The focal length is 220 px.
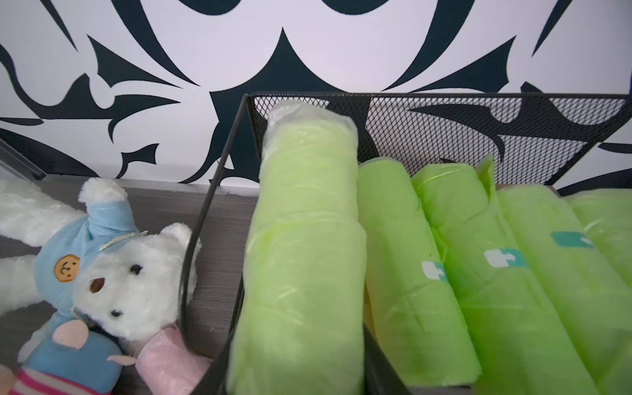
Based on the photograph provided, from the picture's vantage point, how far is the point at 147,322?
250 millimetres

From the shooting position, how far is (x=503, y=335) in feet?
0.361

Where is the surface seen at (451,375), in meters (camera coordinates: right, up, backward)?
(0.068, -0.076, -0.102)

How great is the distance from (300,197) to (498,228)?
5.12 inches

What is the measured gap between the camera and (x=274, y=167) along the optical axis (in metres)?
0.103

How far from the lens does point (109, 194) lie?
279mm

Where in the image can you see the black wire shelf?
[444, 102]

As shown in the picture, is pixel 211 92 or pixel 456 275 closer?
pixel 456 275

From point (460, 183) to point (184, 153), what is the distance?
424 mm

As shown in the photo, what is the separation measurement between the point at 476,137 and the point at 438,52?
5.63 inches

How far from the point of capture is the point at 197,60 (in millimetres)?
287

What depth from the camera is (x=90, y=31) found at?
0.893 ft

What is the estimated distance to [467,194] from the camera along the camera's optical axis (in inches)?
5.91

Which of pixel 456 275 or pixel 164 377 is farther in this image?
pixel 164 377

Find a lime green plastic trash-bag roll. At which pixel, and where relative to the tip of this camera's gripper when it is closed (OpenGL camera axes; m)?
(301,255), offset (-0.002, 0.033, 0.019)

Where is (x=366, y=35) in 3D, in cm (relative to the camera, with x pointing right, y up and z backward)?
(7.0, 17.2, -24.9)

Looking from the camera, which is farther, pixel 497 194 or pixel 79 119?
pixel 79 119

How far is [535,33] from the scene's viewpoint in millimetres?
234

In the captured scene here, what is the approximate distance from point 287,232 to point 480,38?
311 millimetres
